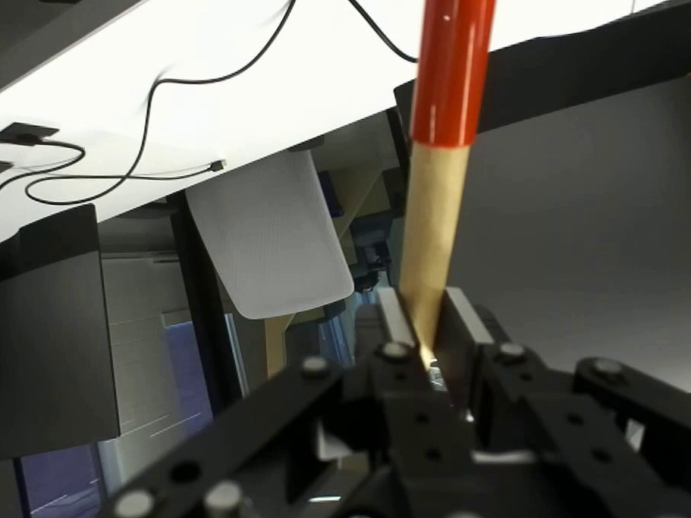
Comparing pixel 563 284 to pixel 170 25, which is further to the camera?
pixel 170 25

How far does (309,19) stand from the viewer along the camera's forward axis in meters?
0.721

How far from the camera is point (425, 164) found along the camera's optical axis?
0.474 feet

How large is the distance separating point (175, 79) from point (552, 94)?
500mm

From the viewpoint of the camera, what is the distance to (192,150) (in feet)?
3.722

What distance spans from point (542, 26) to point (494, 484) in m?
1.010

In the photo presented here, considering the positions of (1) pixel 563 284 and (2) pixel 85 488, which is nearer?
(1) pixel 563 284

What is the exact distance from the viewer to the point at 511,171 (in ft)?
1.814

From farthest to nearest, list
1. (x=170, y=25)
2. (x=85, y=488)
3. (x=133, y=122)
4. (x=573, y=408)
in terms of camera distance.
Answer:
1. (x=85, y=488)
2. (x=133, y=122)
3. (x=170, y=25)
4. (x=573, y=408)

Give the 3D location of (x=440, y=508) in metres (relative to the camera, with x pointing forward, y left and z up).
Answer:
(0.075, -0.013, -0.033)

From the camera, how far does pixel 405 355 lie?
127mm

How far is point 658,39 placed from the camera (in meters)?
0.555

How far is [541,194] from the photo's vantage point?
550mm

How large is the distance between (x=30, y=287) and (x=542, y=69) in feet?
2.622

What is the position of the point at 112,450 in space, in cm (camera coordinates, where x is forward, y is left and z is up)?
(314.3, 134.5, -110.5)

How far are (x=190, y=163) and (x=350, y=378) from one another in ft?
3.830

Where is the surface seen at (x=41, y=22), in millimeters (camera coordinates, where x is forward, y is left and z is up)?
(610, 342, 266)

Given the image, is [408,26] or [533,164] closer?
[533,164]

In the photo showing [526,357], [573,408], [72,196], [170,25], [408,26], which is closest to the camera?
[573,408]

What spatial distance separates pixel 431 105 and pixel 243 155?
1160 millimetres

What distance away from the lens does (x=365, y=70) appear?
93.9 centimetres

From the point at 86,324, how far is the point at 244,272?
85.2 cm

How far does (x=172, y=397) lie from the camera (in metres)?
3.537
